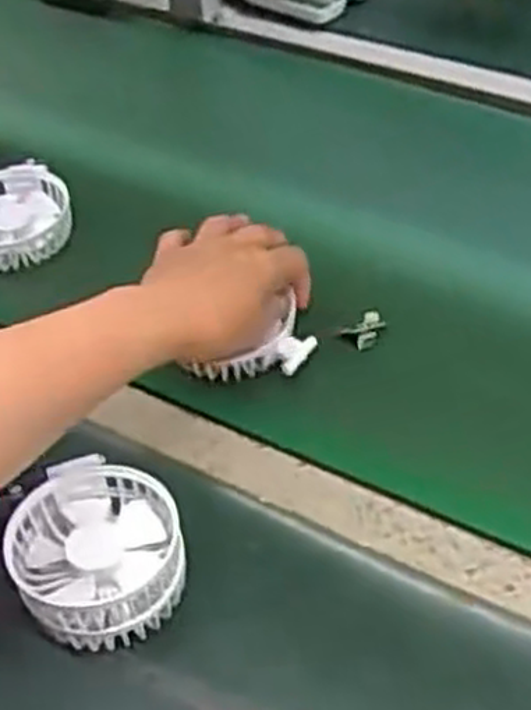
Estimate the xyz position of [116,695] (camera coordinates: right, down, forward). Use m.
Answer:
(-0.078, 0.178, 0.521)

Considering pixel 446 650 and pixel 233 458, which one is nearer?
pixel 446 650

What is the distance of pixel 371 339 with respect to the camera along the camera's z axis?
2.186 ft

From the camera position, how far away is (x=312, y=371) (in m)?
0.655

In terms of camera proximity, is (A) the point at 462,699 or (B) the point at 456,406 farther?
(B) the point at 456,406

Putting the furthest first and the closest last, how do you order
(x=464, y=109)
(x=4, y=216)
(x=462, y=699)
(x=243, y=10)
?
(x=243, y=10)
(x=464, y=109)
(x=4, y=216)
(x=462, y=699)

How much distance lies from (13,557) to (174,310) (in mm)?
157

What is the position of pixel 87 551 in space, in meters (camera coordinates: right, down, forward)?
(-0.092, 0.101, 0.515)

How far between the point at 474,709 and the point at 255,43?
25.44 inches

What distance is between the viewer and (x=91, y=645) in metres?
0.517

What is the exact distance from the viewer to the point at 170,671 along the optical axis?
528 millimetres

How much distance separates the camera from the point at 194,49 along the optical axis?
93.2 cm

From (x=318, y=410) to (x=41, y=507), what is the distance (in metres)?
0.193

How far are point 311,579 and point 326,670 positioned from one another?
0.049 m

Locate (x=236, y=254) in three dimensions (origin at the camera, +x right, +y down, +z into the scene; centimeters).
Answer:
(-1.8, -5.9, 61.1)

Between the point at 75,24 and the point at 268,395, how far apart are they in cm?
51.2

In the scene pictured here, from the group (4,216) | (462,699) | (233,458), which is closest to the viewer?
(462,699)

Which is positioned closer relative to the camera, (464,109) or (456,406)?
(456,406)

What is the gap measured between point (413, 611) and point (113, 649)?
0.519 ft

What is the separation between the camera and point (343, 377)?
0.658 m

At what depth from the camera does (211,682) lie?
1.721 feet

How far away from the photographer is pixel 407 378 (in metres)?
0.656

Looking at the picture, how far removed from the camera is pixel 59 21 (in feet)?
3.292
